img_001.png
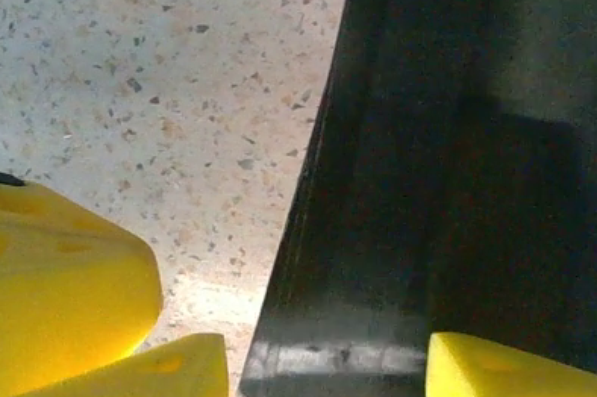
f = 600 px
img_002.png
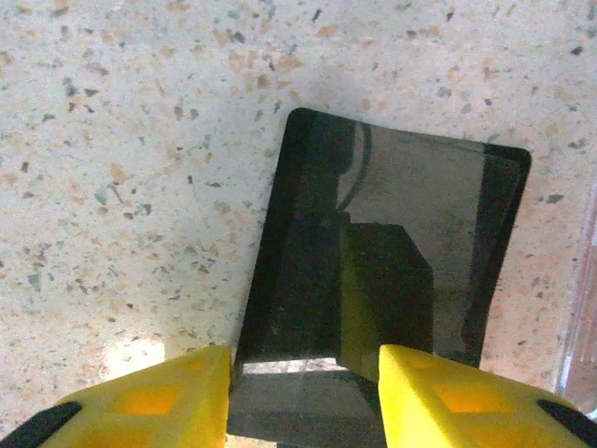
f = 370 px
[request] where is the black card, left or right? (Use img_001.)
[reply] right
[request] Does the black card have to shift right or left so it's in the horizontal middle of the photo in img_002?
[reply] left
